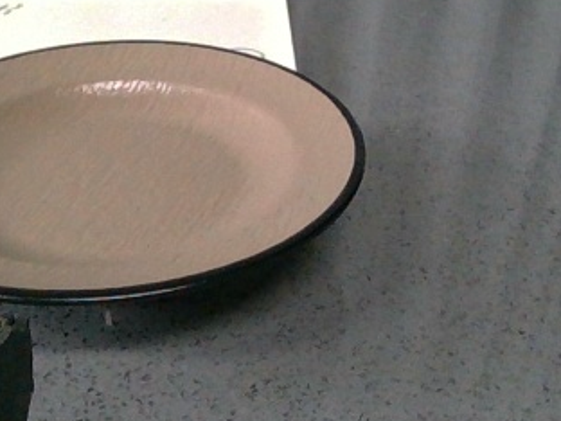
1. How far do you reckon the spot at (304,110) is from the spot at (277,328)? (in centimeters)
Roughly 11.8 cm
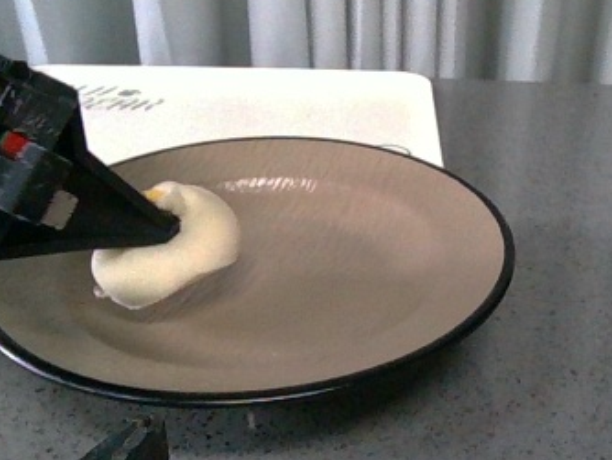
2. How far do you reckon the spot at (193,442) is from the spot at (235,39)? (in centimeters)
Roughly 55.8 cm
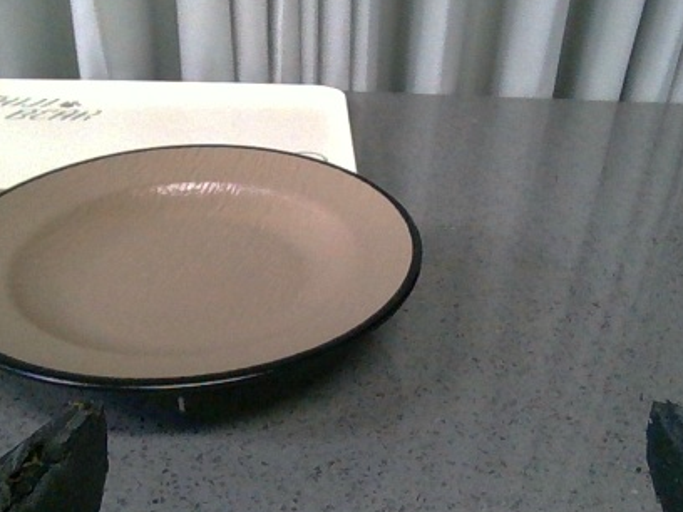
3. How far do you reckon the spot at (205,153) is from the spot at (307,373)? (in centimeters)
Roughly 16.7 cm
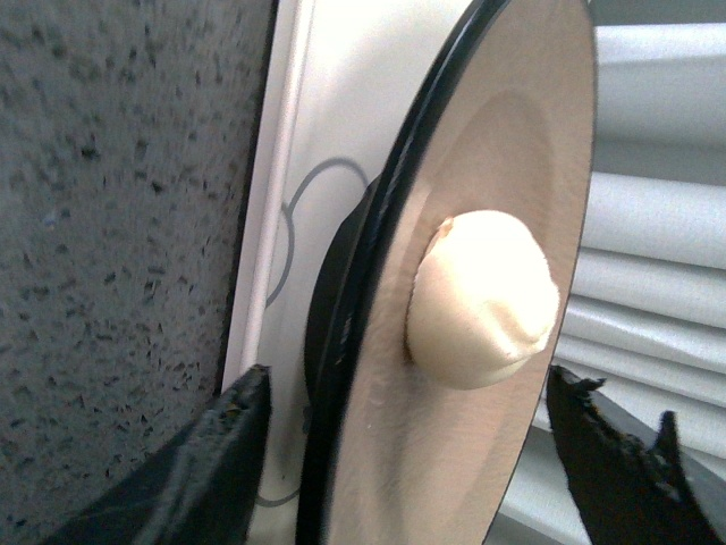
4. How far do you reckon the spot at (297,179) is from the spot at (339,385)? (in centimeters)
Roughly 6.6 cm
